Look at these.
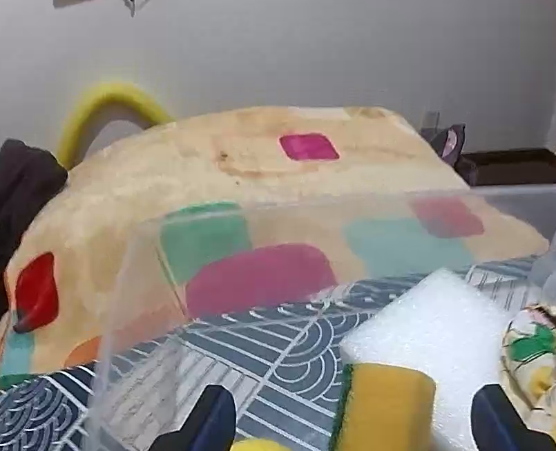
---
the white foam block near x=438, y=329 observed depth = 18.8 cm
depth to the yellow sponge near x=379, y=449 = 12.8 cm
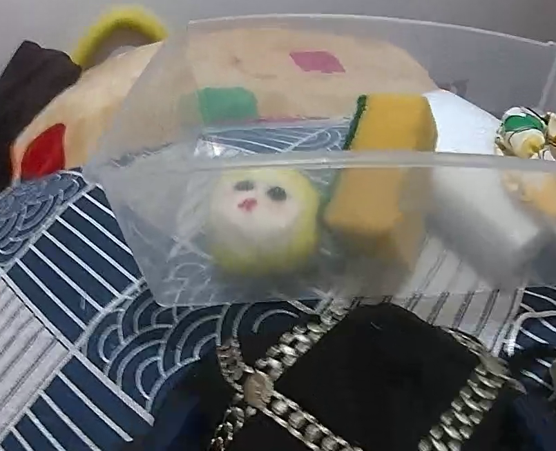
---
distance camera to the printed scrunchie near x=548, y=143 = 17.8 cm
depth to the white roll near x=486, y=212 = 13.6 cm
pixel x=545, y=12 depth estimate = 159.6 cm
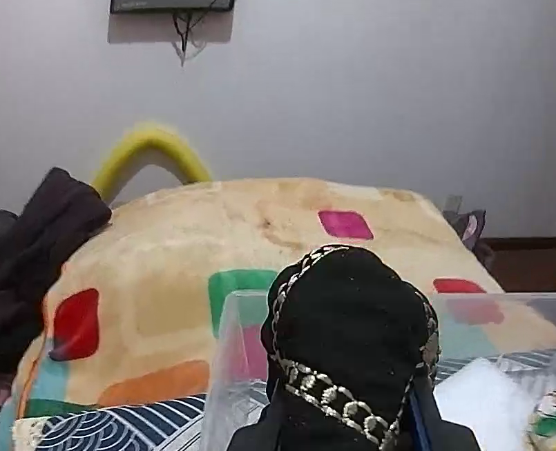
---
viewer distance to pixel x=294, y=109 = 148.4 cm
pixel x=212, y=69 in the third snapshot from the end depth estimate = 138.7 cm
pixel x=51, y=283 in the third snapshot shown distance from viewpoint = 59.4 cm
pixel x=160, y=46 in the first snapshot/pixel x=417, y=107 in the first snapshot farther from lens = pixel x=417, y=107 in the first snapshot
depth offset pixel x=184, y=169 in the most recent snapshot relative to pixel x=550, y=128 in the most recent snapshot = -24.5 cm
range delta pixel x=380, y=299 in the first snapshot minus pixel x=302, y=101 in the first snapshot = -130.1 cm
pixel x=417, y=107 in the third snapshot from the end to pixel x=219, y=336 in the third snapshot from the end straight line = 167.4 cm
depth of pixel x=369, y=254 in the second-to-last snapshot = 15.2 cm
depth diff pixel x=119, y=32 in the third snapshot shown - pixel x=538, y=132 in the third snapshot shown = -48.4 cm
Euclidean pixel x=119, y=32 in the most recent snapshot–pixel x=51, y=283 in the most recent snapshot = 98.5 cm
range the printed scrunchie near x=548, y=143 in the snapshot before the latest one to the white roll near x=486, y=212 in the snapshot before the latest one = 8.3 cm
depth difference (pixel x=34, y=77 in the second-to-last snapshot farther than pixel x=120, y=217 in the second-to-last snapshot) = 50.6 cm
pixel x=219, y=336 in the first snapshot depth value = 24.4 cm
